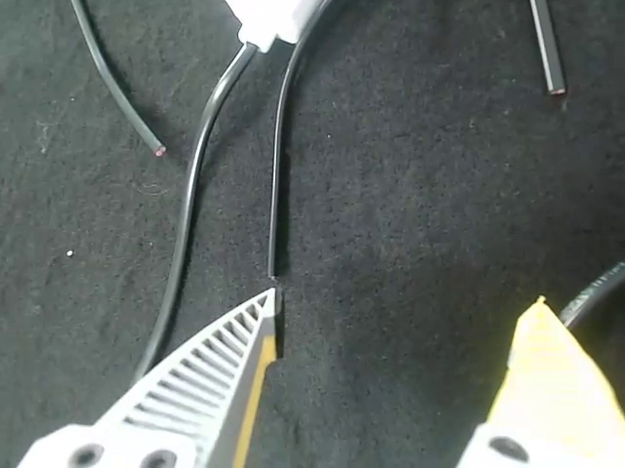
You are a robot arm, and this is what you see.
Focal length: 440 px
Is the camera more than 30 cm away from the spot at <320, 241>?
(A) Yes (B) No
B
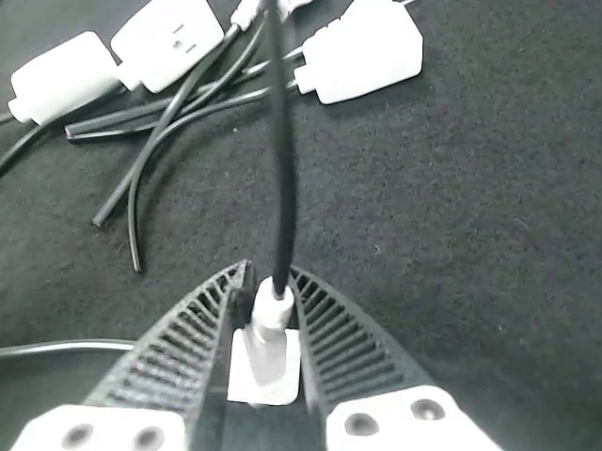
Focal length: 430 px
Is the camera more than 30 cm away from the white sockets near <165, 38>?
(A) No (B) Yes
A
